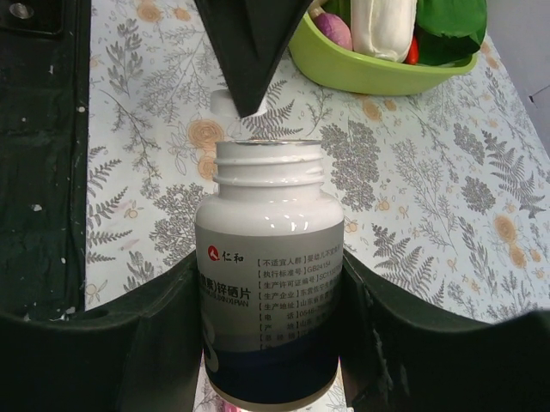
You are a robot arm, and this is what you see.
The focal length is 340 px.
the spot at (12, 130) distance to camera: 302mm
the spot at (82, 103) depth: 333mm
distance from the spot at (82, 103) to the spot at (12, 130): 64mm
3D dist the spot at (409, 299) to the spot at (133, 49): 400mm
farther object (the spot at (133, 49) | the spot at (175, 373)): the spot at (133, 49)
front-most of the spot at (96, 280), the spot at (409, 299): the spot at (409, 299)
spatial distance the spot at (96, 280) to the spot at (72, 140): 137mm
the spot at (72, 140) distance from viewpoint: 317mm
